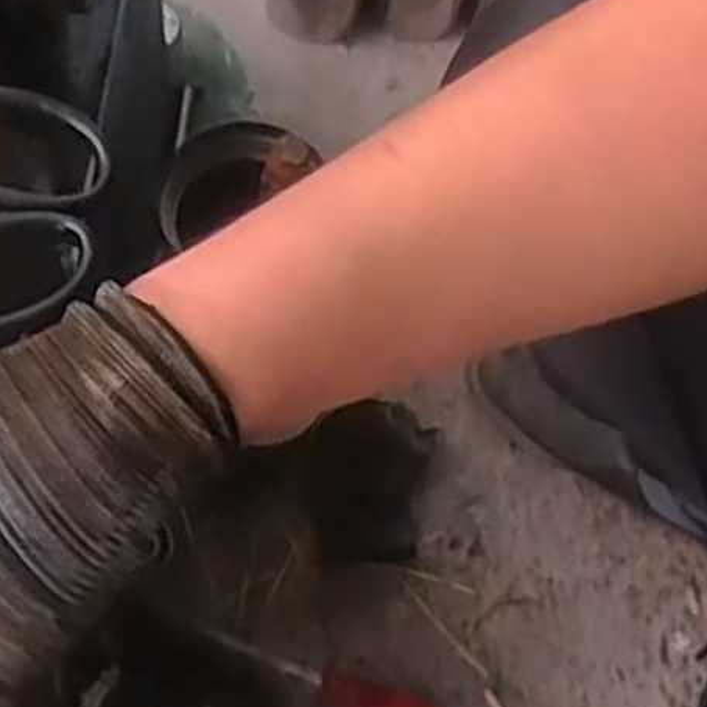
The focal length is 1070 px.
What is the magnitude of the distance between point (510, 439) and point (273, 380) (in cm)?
59.9

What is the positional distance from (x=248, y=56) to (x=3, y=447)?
0.77 m

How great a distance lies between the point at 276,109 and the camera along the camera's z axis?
94.5 cm

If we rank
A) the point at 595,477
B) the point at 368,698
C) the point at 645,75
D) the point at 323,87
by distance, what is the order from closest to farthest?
the point at 645,75, the point at 368,698, the point at 595,477, the point at 323,87

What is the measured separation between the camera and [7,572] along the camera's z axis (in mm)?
240

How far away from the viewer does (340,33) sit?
37.62 inches

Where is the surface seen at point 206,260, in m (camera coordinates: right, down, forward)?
(-0.038, -0.024, 0.277)

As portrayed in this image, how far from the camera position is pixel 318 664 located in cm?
77.4

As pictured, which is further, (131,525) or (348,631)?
(348,631)

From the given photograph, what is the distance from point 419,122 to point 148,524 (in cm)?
13.7

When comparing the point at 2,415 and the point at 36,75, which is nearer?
the point at 2,415

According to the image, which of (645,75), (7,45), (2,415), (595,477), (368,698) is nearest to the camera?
(2,415)

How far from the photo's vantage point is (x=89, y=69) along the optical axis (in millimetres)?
639

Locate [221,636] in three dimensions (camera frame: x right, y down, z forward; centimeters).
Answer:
(-9.0, 19.1, 73.8)

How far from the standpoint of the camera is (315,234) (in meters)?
0.28

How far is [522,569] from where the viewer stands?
0.81 metres

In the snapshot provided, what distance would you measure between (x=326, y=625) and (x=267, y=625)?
42mm

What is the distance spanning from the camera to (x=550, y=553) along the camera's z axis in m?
0.81

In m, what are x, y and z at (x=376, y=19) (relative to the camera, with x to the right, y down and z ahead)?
(0.021, -0.310, 0.975)

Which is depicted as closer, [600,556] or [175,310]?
[175,310]

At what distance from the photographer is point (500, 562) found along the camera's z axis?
0.81m

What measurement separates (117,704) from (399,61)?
1.941ft
